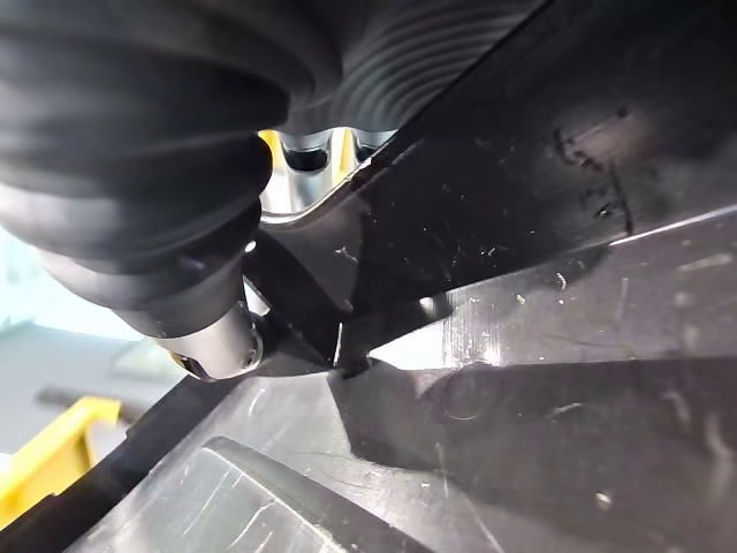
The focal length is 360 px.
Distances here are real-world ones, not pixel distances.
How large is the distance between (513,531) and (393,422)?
0.038m

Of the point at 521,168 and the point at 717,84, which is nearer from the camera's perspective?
the point at 717,84

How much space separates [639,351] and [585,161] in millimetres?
42

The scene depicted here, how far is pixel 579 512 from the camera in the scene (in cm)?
6.9

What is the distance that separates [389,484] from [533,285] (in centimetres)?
6.4

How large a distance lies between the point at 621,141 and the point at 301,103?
0.066 meters

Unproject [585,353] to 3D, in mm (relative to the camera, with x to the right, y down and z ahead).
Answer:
(50, 13, 78)

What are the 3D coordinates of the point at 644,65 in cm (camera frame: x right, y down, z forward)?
(5.4, -4.2, 6.6)

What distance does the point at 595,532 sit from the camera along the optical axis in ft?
0.215

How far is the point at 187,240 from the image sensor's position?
0.200 ft

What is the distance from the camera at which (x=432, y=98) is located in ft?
0.273

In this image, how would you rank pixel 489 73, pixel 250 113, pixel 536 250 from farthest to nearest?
pixel 536 250 > pixel 489 73 > pixel 250 113

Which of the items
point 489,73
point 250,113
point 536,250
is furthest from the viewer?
point 536,250

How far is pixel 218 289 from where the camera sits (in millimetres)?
80

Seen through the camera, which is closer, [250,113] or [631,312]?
[250,113]

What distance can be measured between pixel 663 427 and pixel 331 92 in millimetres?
81

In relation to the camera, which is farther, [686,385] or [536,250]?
[536,250]

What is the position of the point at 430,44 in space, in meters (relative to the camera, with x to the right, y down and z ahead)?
(0.015, -0.047, 0.069)

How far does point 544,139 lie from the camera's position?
0.081 metres

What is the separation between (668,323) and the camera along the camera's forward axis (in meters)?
0.070

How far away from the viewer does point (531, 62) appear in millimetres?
72

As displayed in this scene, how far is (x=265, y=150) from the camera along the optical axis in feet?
0.216

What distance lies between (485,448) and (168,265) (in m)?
0.076
